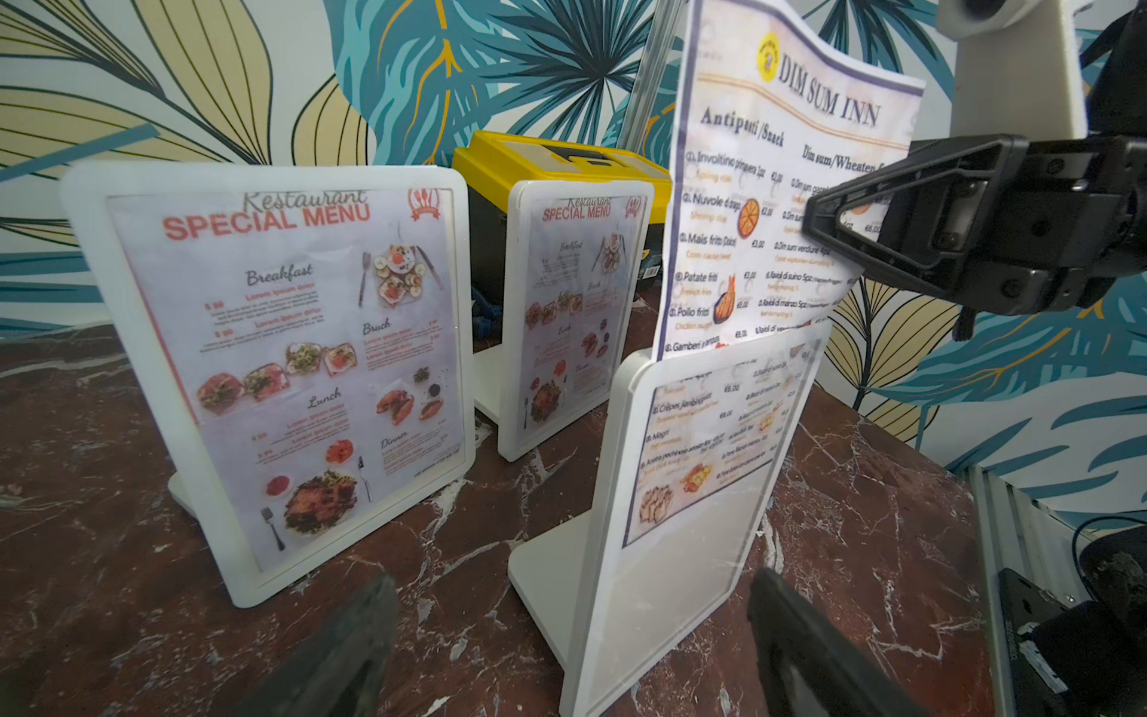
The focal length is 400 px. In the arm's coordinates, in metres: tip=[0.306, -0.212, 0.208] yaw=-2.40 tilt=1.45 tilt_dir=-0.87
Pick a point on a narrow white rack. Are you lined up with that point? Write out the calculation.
Narrow white rack: at (670, 560)
Where the gripper would land if lowered straight down: below the picture
Error right in the picture: about 0.086 m
Error up in the picture: about 0.076 m
Picture right, in the arm's axes = (cos(yaw), sin(yaw)) = (cos(-2.40), sin(-2.40)) = (-0.737, -0.675)
Picture up, in the arm's axes = (-sin(yaw), cos(yaw)) = (0.675, -0.737)
Move = error right * picture right + error up * picture up = 0.086 * (-0.737, -0.675) + 0.076 * (0.675, -0.737) = (-0.012, -0.114) m
Goal = tip + move = (0.306, -0.212) + (-0.012, -0.114) = (0.294, -0.326) m
Length of the move = sqrt((-0.012)^2 + (-0.114)^2) = 0.115 m
Lined up (within 0.02 m)? 0.115 >= 0.02, so no
